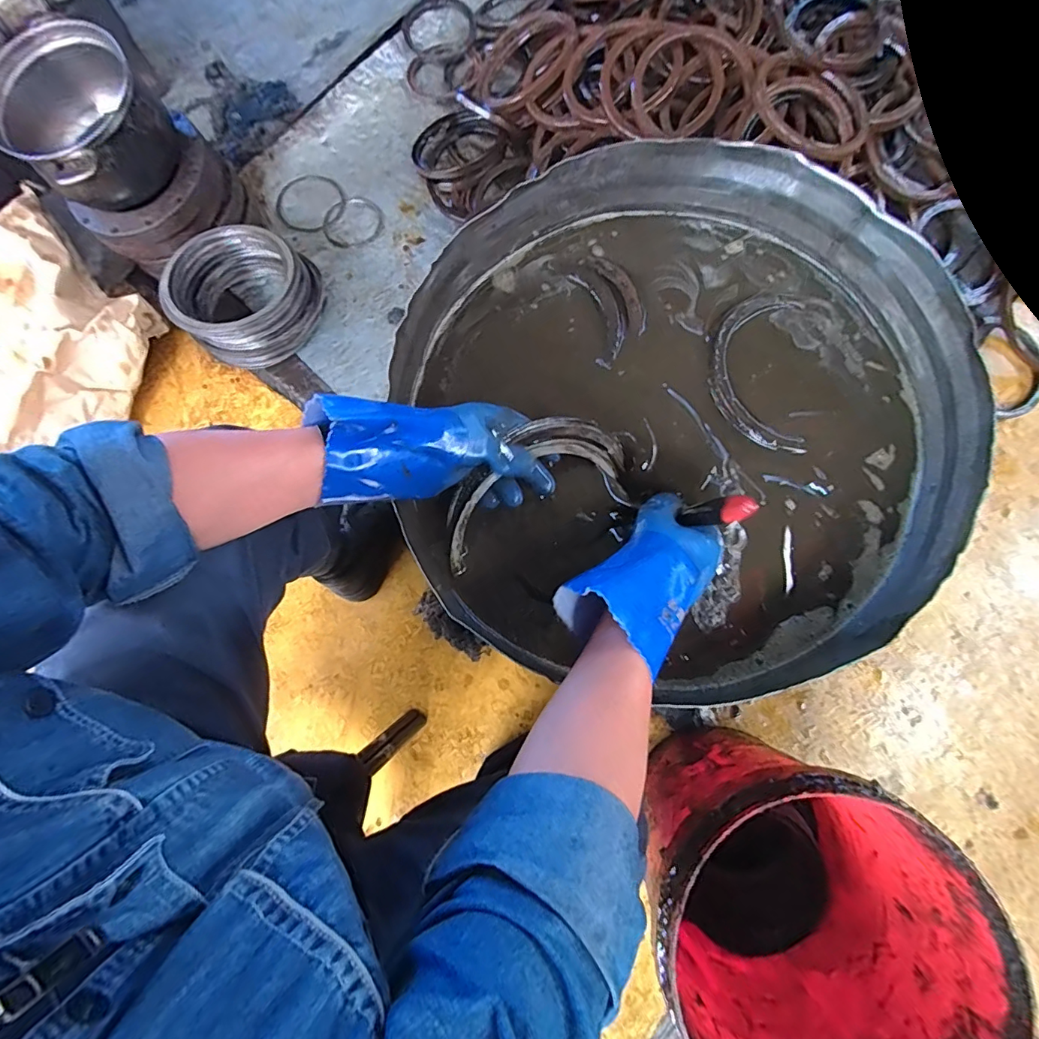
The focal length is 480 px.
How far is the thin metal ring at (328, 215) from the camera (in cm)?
100.0
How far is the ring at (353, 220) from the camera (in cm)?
98.8
